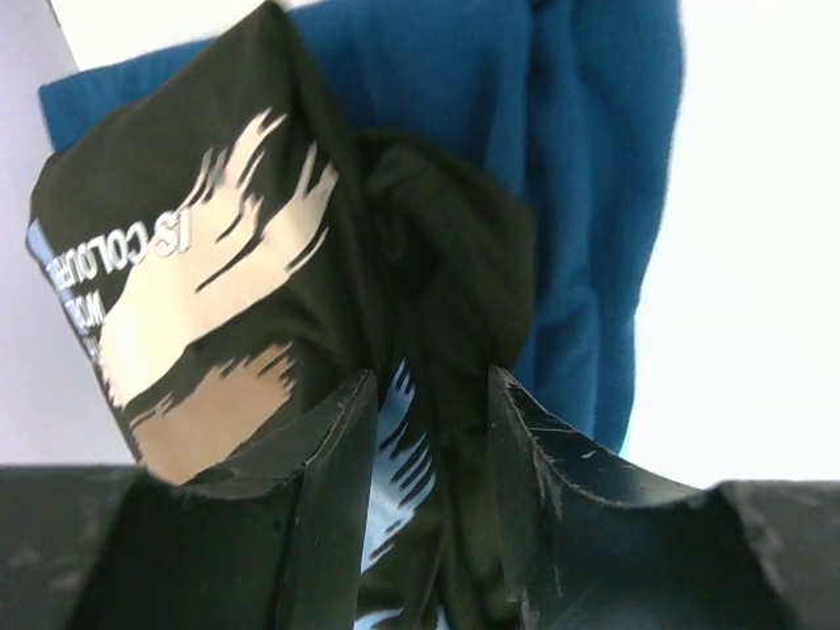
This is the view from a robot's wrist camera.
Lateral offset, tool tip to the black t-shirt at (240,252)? Left by 5.7 centimeters.
